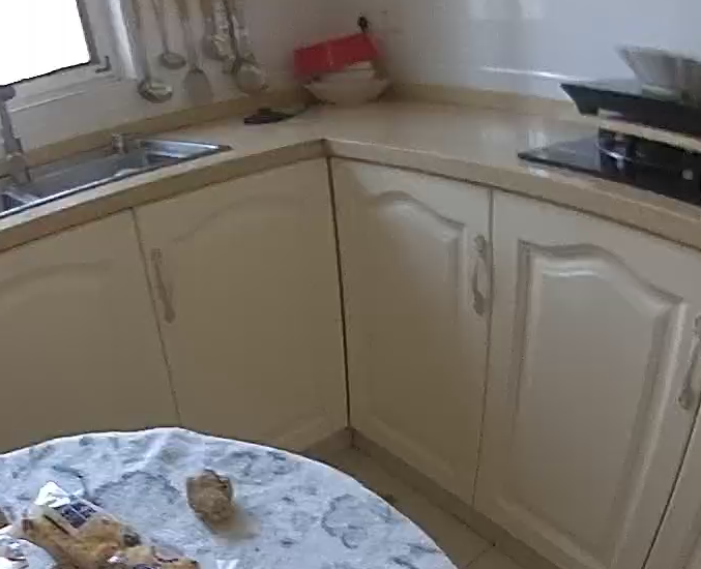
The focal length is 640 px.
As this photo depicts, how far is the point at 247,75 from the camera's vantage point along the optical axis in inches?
65.59

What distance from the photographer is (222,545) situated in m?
0.38

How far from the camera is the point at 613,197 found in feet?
2.67

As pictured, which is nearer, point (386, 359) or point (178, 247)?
point (178, 247)

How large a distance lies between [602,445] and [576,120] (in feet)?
2.53

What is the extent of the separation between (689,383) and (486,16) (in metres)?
1.04

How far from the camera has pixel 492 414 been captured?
112.6 cm

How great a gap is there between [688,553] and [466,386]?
50.3 cm

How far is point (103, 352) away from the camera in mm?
1018

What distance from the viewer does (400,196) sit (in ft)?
3.72

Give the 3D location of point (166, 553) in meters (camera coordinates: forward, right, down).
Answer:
(0.339, -0.105, 0.157)

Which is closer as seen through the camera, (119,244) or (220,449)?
(220,449)

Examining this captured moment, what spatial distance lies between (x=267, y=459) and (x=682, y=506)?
71.5 cm

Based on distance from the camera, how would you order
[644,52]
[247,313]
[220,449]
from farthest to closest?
[247,313] → [644,52] → [220,449]

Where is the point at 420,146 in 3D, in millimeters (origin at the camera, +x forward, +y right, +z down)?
(1103, 130, -242)

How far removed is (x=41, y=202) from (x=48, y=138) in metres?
0.51

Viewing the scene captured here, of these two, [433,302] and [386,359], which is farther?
[386,359]

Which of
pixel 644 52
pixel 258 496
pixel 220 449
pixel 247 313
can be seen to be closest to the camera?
pixel 258 496

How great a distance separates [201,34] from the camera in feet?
5.16

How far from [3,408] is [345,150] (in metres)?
0.76

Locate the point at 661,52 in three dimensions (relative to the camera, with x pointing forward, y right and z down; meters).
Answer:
(0.861, 0.494, -0.370)

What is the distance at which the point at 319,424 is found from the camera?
4.661 feet

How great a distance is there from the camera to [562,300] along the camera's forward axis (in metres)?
0.94
